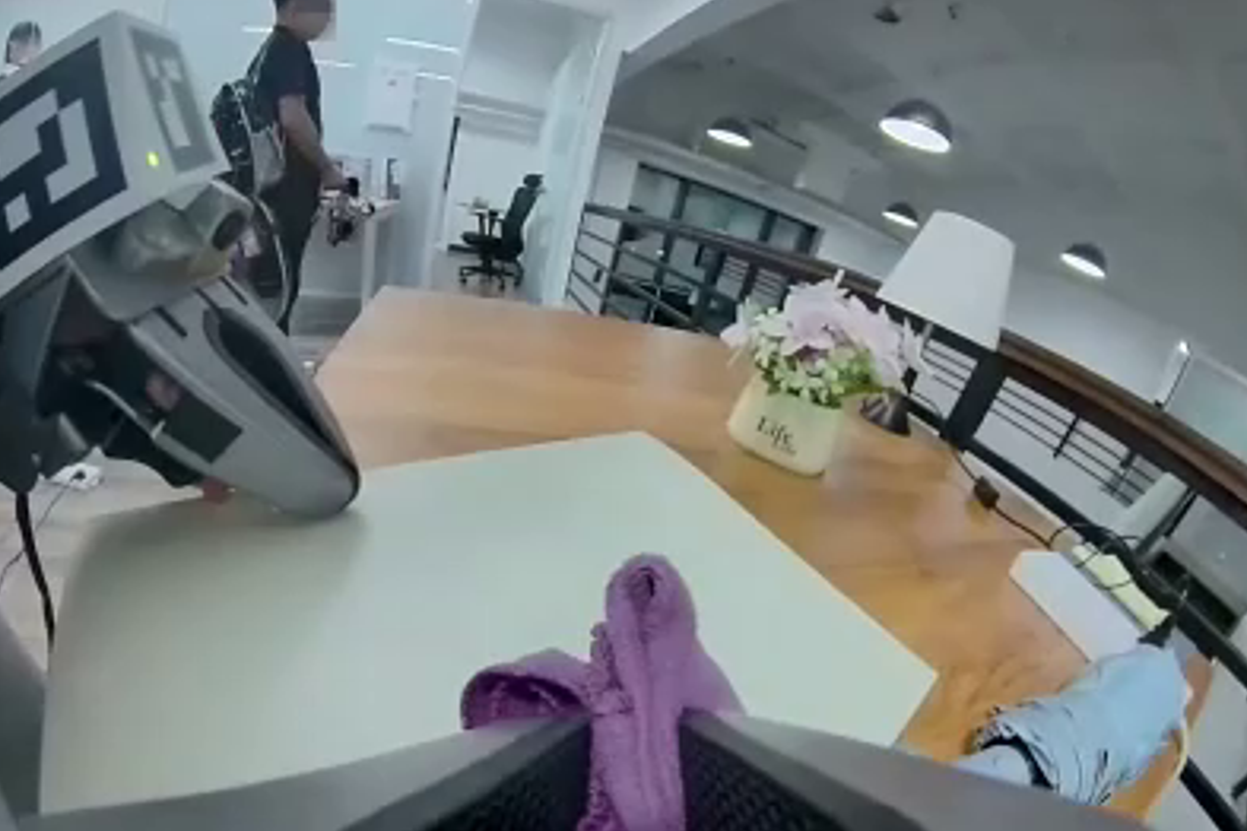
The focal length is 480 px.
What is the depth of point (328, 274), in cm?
277.7
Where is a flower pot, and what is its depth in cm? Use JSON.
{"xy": [788, 429], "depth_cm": 49.2}
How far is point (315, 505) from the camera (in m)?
0.17
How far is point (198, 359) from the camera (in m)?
0.12
